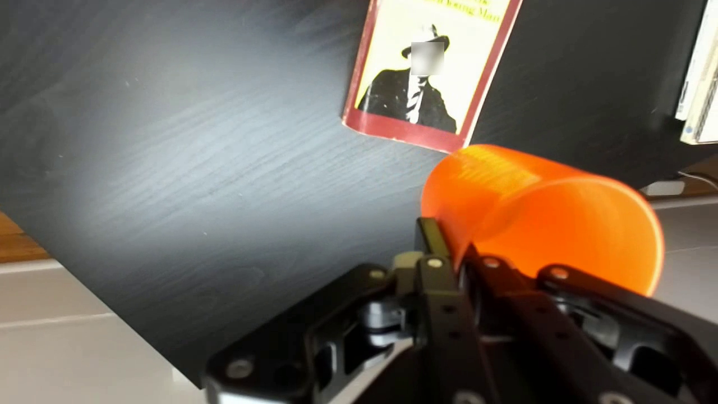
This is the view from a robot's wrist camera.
Query: Can you tell how far the point at (222, 372) is from the camera (millimetres)? No need to be exact.
Result: 83 mm.
Query: depth of the point at (148, 206)
Give it in millimetres. No need to be exact.
Result: 345 mm.
Query: Which is the closer of the two, the point at (105, 19) or the point at (58, 176)?
Result: The point at (105, 19).
Query: How much distance separates the camera from the point at (73, 272) (millimetres)? No need to be exact.
Result: 363 mm.
Query: depth from camera for the point at (639, 25)
Give it in millimetres. No need to be exact.
Result: 327 mm.
